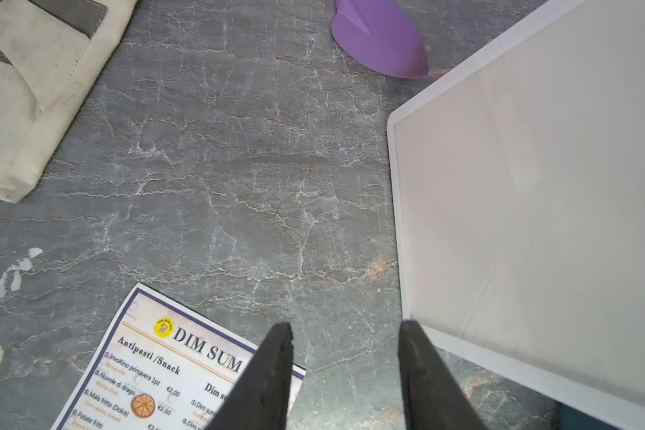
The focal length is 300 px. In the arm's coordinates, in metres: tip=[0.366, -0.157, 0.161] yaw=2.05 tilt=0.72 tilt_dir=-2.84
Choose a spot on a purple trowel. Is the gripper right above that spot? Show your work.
Purple trowel: at (375, 27)
Spot straight below the gripper: (311, 286)
Gap right in the picture ≈ 0.057 m
Gap up in the picture ≈ 0.215 m
Picture right, in the arm's axes = (cos(yaw), sin(yaw)) = (cos(2.05), sin(2.05)) = (-0.461, 0.887)
Picture up, in the arm's axes = (-sin(yaw), cos(yaw)) = (-0.887, -0.461)
Move = gap right * picture right + gap up * picture up = 0.057 * (-0.461, 0.887) + 0.215 * (-0.887, -0.461) = (-0.217, -0.049) m
New position = tip + move = (0.366, -0.157) + (-0.217, -0.049) = (0.149, -0.206) m
Length of the move = sqrt((-0.217)^2 + (-0.049)^2) = 0.222 m
Lined up (within 0.02 m)? 0.222 >= 0.02, so no
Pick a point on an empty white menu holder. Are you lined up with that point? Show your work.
Empty white menu holder: at (578, 209)
Spot straight below the gripper: (311, 286)
Gap right in the picture ≈ 0.106 m
Gap up in the picture ≈ 0.041 m
Picture right, in the arm's axes = (cos(yaw), sin(yaw)) = (cos(2.05), sin(2.05)) = (-0.461, 0.887)
Picture up, in the arm's axes = (-sin(yaw), cos(yaw)) = (-0.887, -0.461)
Move = gap right * picture right + gap up * picture up = 0.106 * (-0.461, 0.887) + 0.041 * (-0.887, -0.461) = (-0.085, 0.075) m
New position = tip + move = (0.366, -0.157) + (-0.085, 0.075) = (0.281, -0.082) m
Length of the move = sqrt((-0.085)^2 + 0.075^2) = 0.113 m
Lined up (within 0.02 m)? 0.113 >= 0.02, so no
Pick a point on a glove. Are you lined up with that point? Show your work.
Glove: at (1, 69)
Spot straight below the gripper: (311, 286)
Gap right in the picture ≈ -0.246 m
Gap up in the picture ≈ 0.157 m
Picture right, in the arm's axes = (cos(yaw), sin(yaw)) = (cos(2.05), sin(2.05)) = (-0.461, 0.887)
Picture up, in the arm's axes = (-sin(yaw), cos(yaw)) = (-0.887, -0.461)
Move = gap right * picture right + gap up * picture up = -0.246 * (-0.461, 0.887) + 0.157 * (-0.887, -0.461) = (-0.026, -0.291) m
New position = tip + move = (0.366, -0.157) + (-0.026, -0.291) = (0.340, -0.448) m
Length of the move = sqrt((-0.026)^2 + (-0.291)^2) = 0.292 m
Lined up (within 0.02 m)? 0.292 >= 0.02, so no
